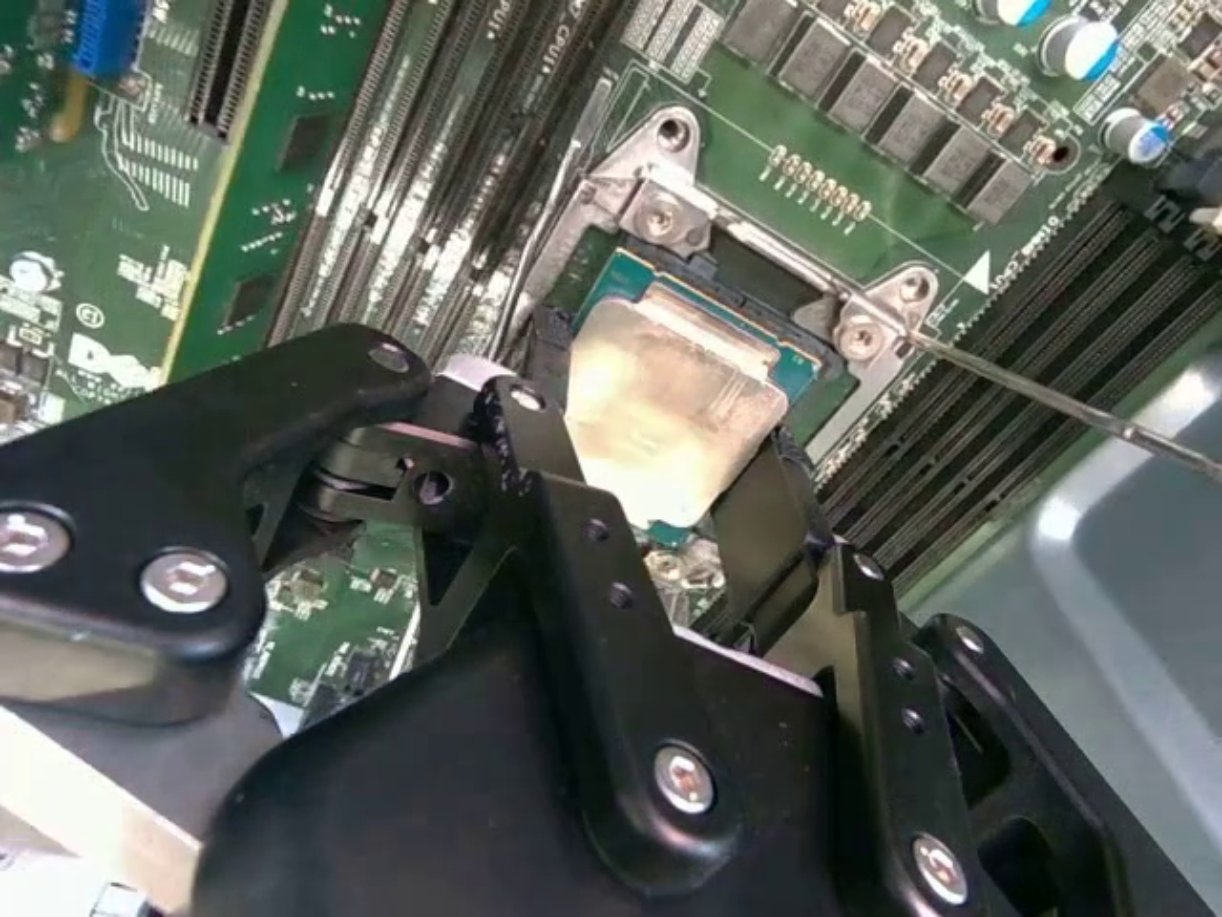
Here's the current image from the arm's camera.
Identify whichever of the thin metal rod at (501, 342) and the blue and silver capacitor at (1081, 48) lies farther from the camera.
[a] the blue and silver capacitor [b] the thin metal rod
[b] the thin metal rod
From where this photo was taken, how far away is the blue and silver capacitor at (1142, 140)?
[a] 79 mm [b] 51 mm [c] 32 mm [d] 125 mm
[d] 125 mm
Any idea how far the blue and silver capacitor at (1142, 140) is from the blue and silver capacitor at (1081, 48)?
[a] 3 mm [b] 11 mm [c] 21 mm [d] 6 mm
[c] 21 mm
